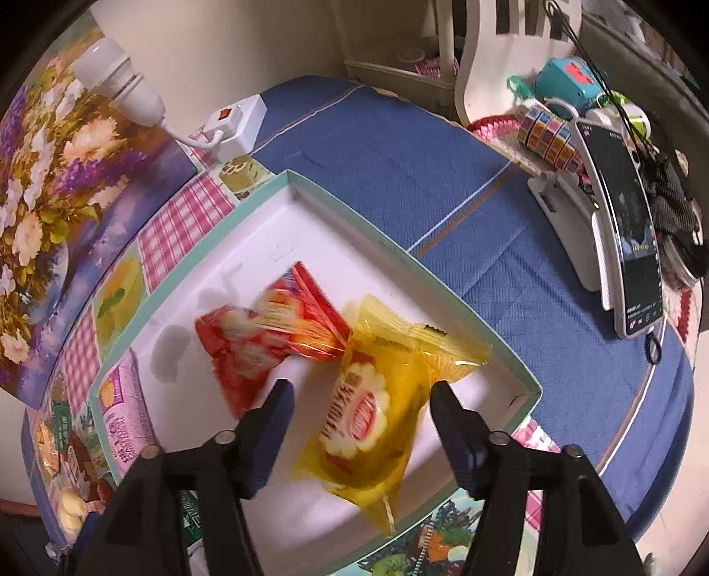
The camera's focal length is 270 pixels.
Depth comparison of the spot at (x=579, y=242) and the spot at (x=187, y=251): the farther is the spot at (x=187, y=251).
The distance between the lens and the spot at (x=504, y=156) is 8.1 inches.
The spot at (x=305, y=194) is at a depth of 7.8 inches.
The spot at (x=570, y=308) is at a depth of 5.9 inches.
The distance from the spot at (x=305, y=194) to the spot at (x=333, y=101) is 7.5 inches.
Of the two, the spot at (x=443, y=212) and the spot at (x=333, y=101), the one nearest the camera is the spot at (x=443, y=212).
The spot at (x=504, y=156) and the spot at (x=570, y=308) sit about 6.2 inches from each other.
